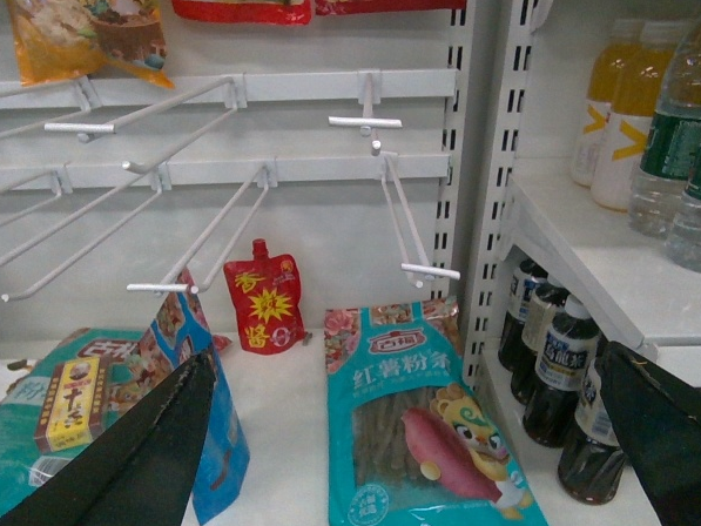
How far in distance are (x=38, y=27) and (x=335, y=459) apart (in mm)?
533

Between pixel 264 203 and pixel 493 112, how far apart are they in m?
0.315

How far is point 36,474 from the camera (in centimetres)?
46.0

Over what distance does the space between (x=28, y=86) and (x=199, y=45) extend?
0.187 m

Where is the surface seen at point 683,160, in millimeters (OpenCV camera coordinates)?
(291, -90, 403)

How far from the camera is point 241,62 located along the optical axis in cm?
53.4

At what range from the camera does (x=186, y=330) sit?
0.430 metres

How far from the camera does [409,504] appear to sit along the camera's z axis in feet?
1.397

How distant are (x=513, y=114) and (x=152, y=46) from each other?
418 millimetres

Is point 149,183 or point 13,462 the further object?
point 149,183

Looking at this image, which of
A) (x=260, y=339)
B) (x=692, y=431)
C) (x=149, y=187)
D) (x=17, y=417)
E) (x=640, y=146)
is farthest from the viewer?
(x=260, y=339)

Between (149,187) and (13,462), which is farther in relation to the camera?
(149,187)

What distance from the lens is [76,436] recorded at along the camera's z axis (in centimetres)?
48.2

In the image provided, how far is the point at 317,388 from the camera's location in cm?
61.5

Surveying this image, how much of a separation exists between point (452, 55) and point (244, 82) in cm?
24.2

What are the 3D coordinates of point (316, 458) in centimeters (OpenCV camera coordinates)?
(-3.7, 21.5, 51.5)

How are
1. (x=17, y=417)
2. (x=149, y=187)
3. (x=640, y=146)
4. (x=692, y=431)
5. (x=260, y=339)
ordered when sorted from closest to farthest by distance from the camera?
(x=692, y=431) → (x=640, y=146) → (x=17, y=417) → (x=149, y=187) → (x=260, y=339)

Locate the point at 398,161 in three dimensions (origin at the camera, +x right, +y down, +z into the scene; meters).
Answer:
(0.059, -0.125, 0.580)

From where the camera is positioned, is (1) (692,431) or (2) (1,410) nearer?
(1) (692,431)

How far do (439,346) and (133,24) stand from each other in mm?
496

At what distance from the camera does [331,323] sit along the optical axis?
696 millimetres

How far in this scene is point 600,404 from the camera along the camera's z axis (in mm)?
454

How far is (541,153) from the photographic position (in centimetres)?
60.6
